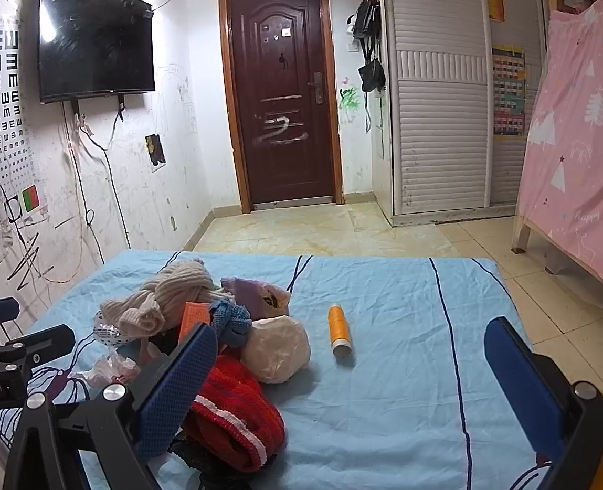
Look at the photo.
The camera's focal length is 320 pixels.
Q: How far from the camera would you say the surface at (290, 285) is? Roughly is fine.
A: 14 in
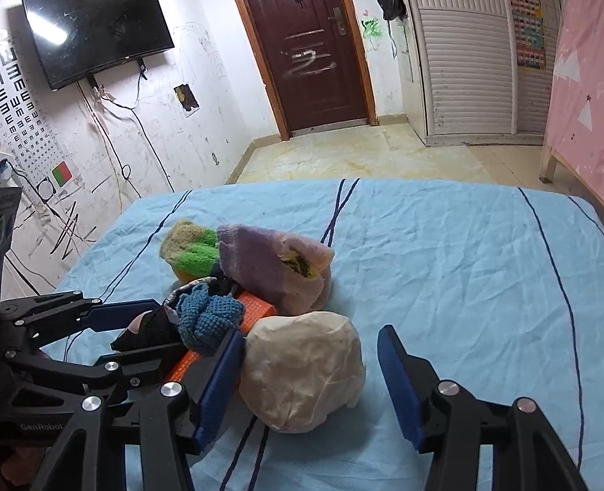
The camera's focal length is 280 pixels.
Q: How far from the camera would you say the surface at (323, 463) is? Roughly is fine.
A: 4 in
